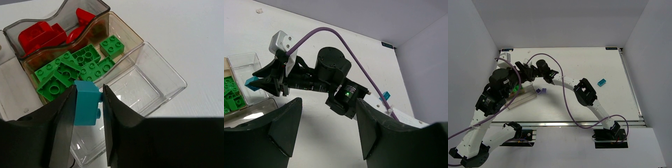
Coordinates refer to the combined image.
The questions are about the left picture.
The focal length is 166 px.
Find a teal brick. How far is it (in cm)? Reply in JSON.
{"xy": [86, 97], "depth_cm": 13.5}
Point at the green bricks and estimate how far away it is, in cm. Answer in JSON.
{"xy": [73, 70], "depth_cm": 23.0}
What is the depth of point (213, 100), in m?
0.255
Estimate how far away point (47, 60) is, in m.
0.258
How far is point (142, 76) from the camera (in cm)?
27.9
